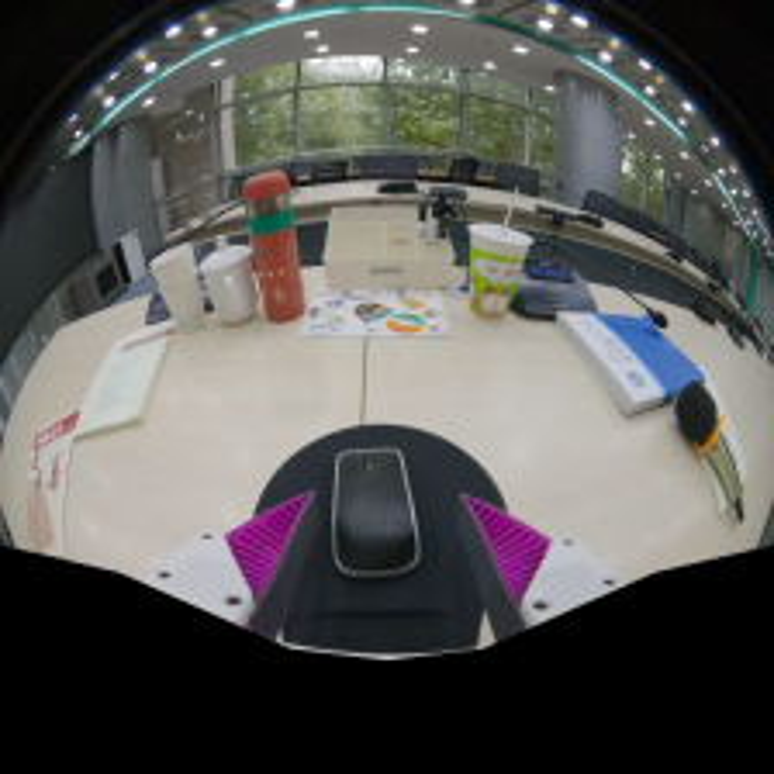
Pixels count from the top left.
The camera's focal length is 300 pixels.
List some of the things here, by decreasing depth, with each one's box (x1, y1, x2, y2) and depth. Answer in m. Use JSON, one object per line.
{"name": "black desk microphone", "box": [532, 204, 667, 328], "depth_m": 1.277}
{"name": "beige box", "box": [325, 204, 453, 290], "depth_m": 0.493}
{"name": "colorful sticker sheet", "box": [301, 290, 449, 335], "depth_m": 0.450}
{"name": "black computer mouse", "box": [511, 294, 556, 321], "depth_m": 0.446}
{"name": "white paper cup", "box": [162, 276, 204, 332], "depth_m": 0.397}
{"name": "white ceramic mug", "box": [200, 245, 256, 325], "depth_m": 0.361}
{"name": "green paper cup", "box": [470, 225, 532, 318], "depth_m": 0.347}
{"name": "red thermos bottle", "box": [242, 169, 304, 321], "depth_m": 0.305}
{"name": "black computer mouse", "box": [332, 449, 418, 577], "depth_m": 0.204}
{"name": "black mouse pad", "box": [256, 425, 504, 653], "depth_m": 0.170}

